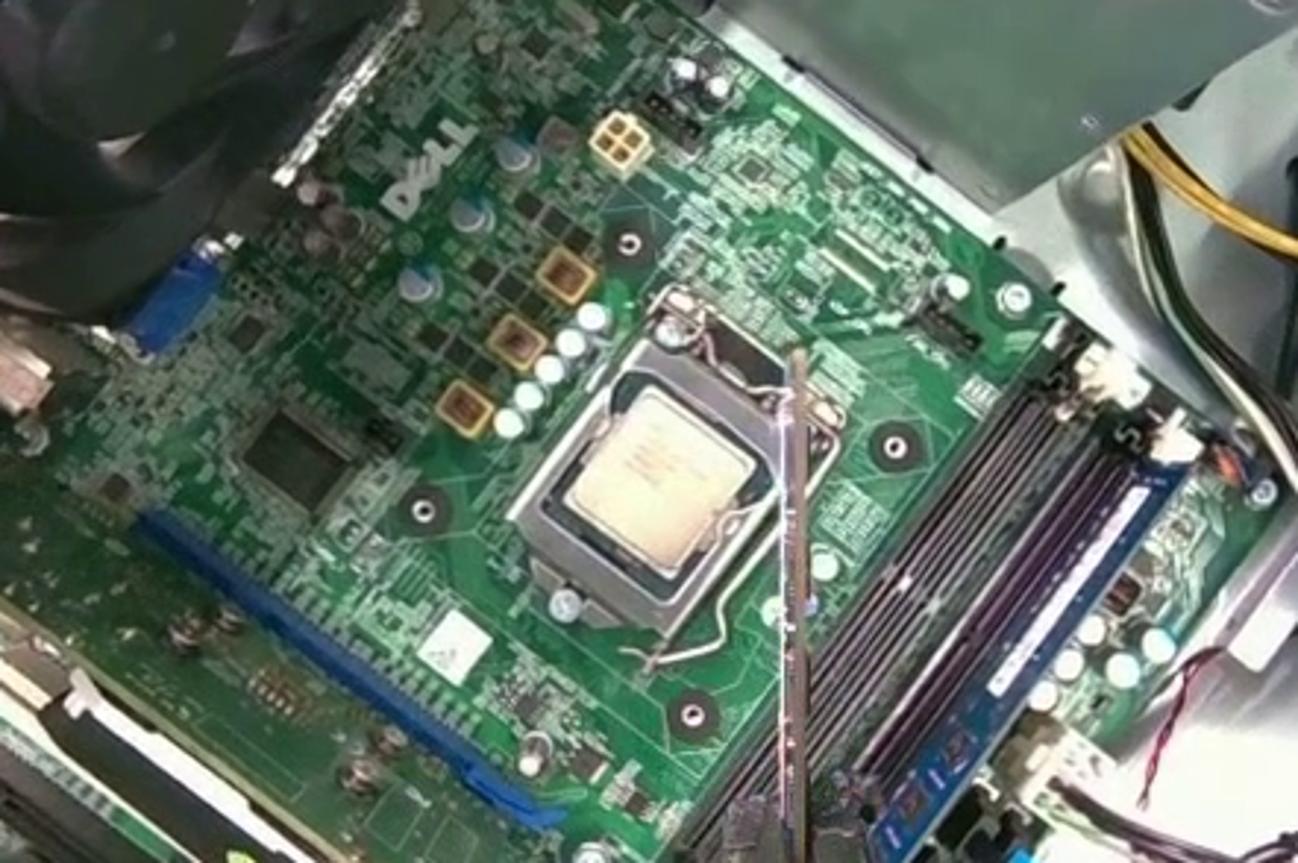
(1) How wide is the square metal CPU socket seen at [653, 494] from the gripper's point of view?
Solution: 1.8 in
(2) Of the black fan and the square metal CPU socket seen at [653, 494], which one is farther from the camera?
Solution: the square metal CPU socket
